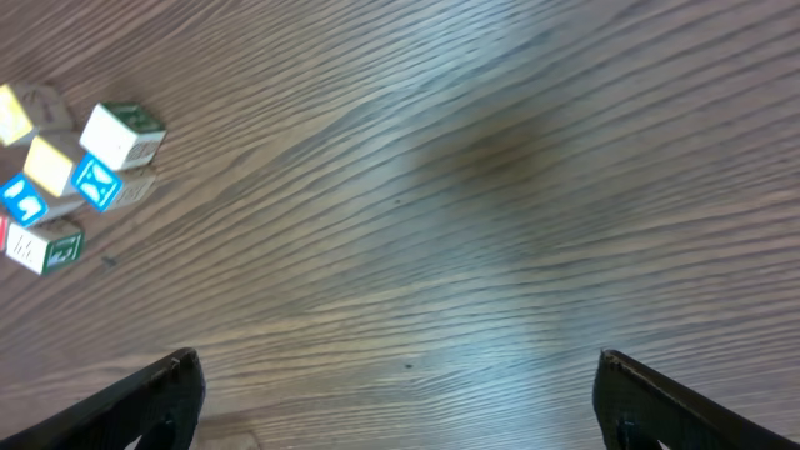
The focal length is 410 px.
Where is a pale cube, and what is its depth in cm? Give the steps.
Location: (123, 135)
Opposite edges: (102, 160), (142, 109)
Size in pixels = sqrt((142 - 102)^2 + (160 - 109)^2) = 65 px
Actual size: about 4.1 cm
Distance = focal length * actual size / size in pixels = 410 * 4.1 / 65 = 25.9 cm
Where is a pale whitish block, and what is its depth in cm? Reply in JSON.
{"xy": [34, 113], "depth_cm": 26.0}
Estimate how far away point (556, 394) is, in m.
0.276
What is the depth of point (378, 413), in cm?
31.1
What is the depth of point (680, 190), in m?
0.223
